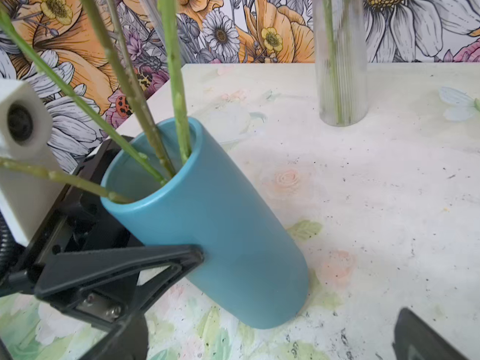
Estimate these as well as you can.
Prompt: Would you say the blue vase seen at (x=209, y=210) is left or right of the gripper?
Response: Left.

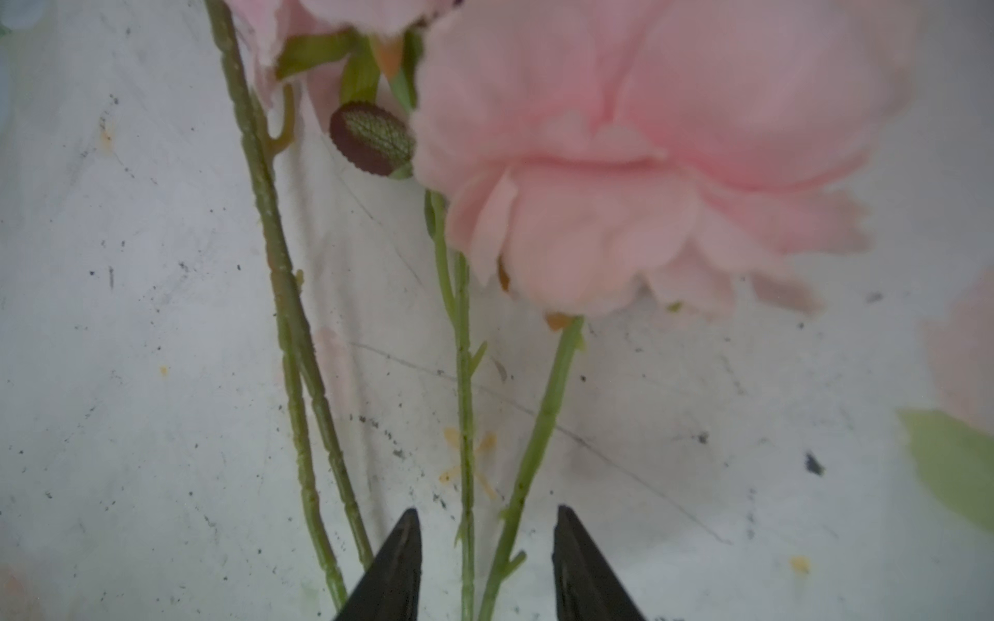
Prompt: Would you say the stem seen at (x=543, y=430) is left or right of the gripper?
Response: Right.

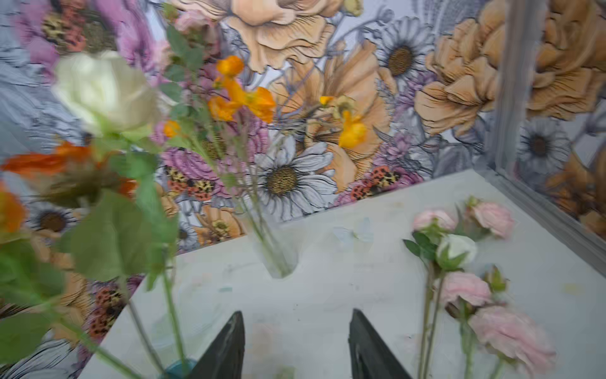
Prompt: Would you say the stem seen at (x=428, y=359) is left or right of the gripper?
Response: Right.

